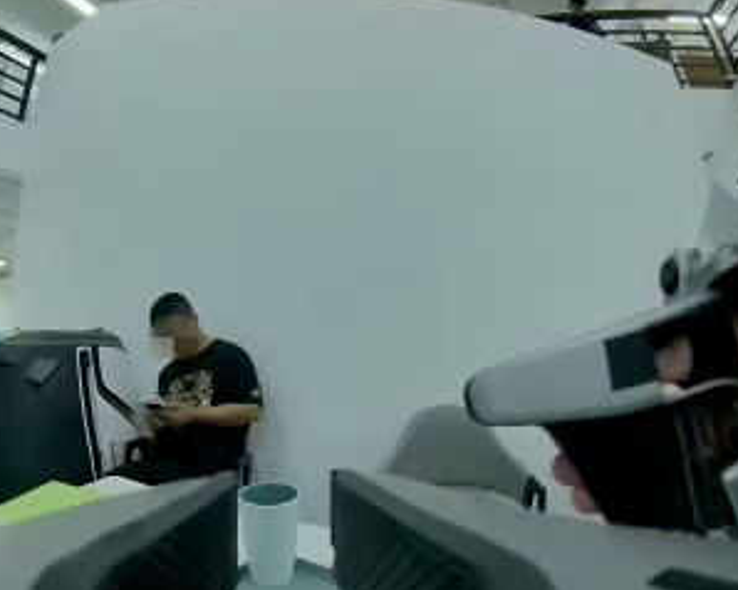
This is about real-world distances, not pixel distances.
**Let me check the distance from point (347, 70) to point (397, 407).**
4.6 ft.

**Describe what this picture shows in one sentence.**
A light blue cup stands between the two jaws of a gripper, with a hand holding a grey and black device on the right and a man in a black T-shirt sitting by a pale wall in the background, looking at a phone.

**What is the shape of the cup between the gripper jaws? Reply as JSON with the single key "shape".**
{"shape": "cylindrical"}

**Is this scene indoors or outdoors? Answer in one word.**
Indoors

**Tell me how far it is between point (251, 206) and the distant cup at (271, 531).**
4.6 ft.

